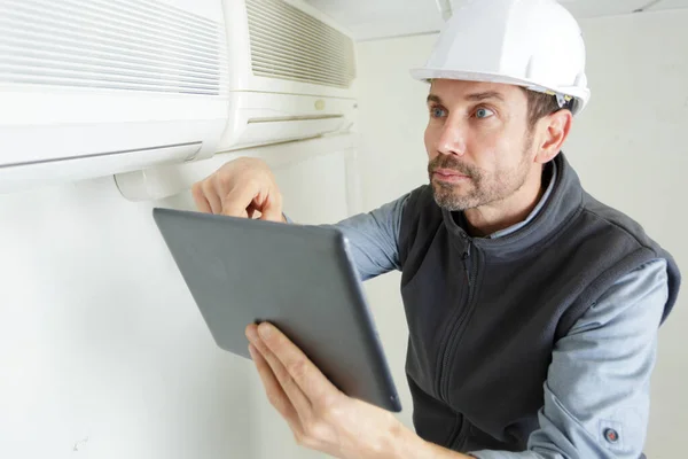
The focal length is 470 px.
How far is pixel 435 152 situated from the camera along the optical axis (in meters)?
0.91

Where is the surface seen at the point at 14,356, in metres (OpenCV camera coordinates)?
(-0.40, 0.16, 0.57)

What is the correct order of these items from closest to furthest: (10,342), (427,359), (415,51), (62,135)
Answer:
(62,135)
(10,342)
(427,359)
(415,51)

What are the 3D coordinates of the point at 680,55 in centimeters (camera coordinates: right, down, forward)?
(99, -51, 137)

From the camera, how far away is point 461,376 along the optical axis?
0.92 metres

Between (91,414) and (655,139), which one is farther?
(655,139)

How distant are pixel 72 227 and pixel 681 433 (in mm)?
1921

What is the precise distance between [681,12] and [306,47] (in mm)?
1118

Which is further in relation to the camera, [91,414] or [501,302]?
[501,302]

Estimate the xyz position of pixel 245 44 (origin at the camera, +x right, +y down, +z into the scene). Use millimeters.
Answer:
(-154, -291, 732)

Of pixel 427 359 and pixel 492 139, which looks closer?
pixel 492 139

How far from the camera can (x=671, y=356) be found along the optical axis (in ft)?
5.07

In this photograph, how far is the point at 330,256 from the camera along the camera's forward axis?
17.3 inches

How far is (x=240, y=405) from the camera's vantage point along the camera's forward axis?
3.59 feet

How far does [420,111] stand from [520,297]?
954mm

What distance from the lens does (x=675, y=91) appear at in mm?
1394

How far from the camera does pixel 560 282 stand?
78 centimetres

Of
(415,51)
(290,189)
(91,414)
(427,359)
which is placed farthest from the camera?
(415,51)

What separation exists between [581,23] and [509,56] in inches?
33.1

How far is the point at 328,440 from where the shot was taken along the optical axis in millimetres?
570

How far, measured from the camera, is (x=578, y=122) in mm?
1489

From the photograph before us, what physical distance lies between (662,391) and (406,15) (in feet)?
4.86
